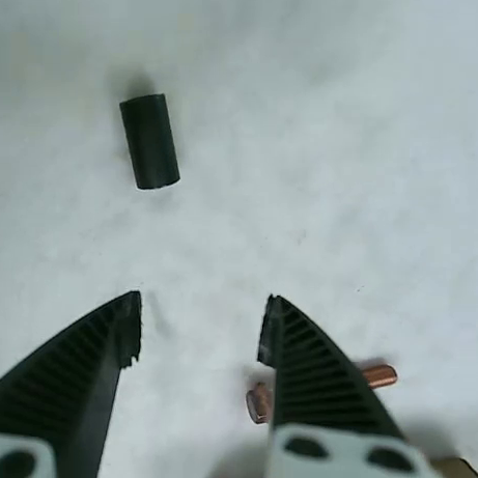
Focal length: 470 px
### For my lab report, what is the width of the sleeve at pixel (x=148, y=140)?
0.6 inches

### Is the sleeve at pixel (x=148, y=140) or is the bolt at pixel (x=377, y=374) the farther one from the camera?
the bolt

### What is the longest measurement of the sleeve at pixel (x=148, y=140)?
1.3 inches

